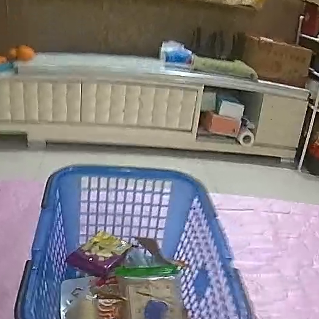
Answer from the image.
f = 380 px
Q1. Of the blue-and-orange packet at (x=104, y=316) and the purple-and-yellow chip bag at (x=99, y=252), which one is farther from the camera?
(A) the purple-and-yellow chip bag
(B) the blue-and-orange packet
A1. A

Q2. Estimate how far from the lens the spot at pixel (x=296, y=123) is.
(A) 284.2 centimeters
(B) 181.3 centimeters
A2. B

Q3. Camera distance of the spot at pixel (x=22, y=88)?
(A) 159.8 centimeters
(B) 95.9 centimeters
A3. A

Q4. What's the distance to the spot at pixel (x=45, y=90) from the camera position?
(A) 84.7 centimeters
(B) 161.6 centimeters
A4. B

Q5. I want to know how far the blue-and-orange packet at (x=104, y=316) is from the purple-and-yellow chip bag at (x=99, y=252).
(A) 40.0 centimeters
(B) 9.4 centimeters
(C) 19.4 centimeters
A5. B

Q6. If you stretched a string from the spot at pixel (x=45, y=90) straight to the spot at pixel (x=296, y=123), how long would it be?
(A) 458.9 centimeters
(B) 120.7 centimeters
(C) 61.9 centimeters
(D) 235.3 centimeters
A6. B

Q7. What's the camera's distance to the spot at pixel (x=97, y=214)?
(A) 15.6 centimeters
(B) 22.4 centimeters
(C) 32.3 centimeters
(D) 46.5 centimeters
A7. D

